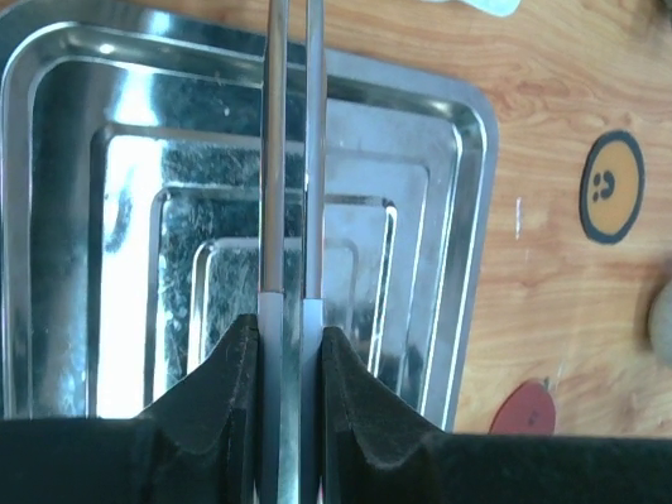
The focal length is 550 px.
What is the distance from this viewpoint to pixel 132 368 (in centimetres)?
21.9

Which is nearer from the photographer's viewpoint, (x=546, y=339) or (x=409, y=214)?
(x=409, y=214)

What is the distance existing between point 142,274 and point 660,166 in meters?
0.428

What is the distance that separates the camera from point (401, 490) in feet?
0.142

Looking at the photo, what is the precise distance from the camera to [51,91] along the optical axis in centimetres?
18.3

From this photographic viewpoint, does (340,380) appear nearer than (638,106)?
Yes

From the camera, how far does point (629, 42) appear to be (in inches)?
15.73

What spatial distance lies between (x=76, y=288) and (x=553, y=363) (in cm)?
35.3

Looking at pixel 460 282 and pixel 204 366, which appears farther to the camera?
pixel 460 282

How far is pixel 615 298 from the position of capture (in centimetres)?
46.2

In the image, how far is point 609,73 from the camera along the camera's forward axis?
0.392m

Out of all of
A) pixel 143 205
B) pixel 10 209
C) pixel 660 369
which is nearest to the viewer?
pixel 10 209

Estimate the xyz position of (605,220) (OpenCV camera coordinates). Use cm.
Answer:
(20.1, -2.3, 42.4)

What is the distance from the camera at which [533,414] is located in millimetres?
418

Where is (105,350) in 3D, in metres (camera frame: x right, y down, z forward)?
(-0.092, 0.039, 0.211)

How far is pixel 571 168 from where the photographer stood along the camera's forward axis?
0.387m

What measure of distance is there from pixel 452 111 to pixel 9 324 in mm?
233

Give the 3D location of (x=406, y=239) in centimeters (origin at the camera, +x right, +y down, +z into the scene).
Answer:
(3.8, -0.7, 30.1)

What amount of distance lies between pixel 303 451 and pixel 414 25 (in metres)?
0.235

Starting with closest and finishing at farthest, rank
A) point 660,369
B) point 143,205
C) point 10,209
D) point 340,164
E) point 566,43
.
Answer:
point 10,209 → point 143,205 → point 340,164 → point 566,43 → point 660,369

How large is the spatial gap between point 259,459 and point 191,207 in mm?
140

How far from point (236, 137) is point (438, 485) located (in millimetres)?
211

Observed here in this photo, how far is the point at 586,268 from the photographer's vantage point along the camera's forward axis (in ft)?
1.395
